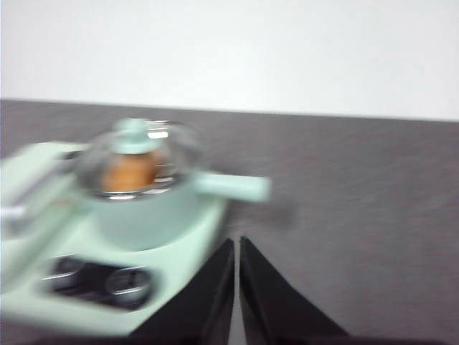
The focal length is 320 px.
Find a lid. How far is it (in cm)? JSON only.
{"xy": [140, 158], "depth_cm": 40.1}
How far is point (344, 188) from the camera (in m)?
0.553
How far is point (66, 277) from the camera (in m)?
0.355
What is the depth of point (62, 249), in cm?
40.6
